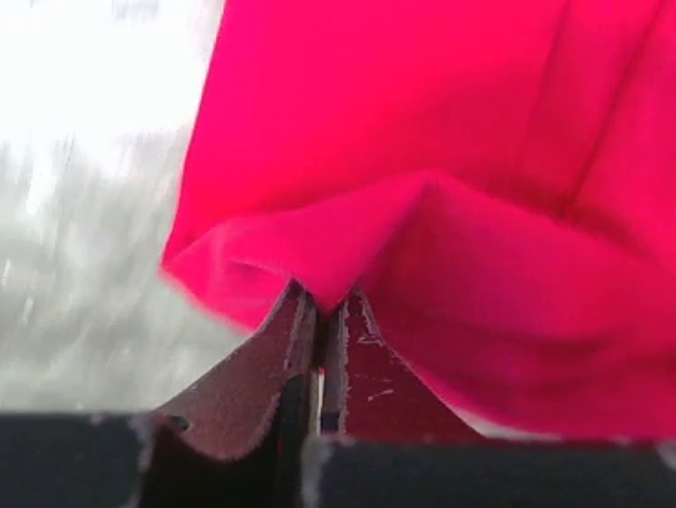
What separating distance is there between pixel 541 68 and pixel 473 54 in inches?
0.86

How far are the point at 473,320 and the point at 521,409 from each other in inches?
1.42

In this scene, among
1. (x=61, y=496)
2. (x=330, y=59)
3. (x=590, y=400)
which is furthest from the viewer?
(x=590, y=400)

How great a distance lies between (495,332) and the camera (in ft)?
0.73

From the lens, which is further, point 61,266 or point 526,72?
point 61,266

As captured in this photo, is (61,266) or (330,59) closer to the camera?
(330,59)

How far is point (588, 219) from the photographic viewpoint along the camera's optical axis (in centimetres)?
22.9

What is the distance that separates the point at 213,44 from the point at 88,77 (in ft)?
0.13

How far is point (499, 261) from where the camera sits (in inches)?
8.13

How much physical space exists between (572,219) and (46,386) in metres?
0.19

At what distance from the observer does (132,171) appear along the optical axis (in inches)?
9.02

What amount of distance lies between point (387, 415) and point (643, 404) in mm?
181

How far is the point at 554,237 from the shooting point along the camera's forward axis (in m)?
0.21

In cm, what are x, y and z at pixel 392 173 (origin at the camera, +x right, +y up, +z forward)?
(1.8, 2.6, 22.6)

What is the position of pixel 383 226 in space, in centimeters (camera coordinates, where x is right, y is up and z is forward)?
(1.1, 0.7, 16.7)

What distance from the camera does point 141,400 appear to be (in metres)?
0.27

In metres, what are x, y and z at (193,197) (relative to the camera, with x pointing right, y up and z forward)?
(-0.046, 0.018, 0.231)

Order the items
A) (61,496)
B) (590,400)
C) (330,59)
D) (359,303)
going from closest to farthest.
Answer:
(61,496) < (359,303) < (330,59) < (590,400)

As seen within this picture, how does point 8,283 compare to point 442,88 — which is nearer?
point 442,88

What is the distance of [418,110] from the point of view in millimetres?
218

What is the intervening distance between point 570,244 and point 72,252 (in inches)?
6.34

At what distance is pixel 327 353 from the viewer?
0.11m

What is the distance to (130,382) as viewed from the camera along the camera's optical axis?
10.35 inches
